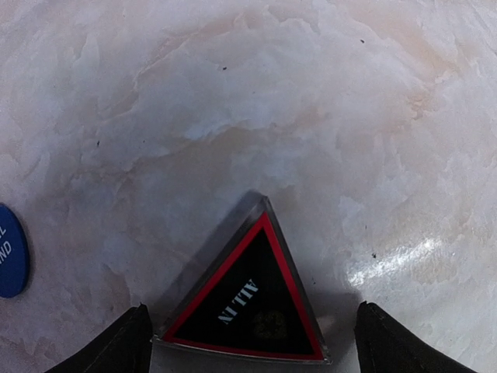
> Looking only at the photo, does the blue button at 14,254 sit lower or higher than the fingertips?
higher
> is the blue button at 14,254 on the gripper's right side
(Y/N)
N
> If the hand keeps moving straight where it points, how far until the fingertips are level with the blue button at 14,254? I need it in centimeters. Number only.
0.9
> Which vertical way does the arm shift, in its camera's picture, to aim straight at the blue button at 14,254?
up
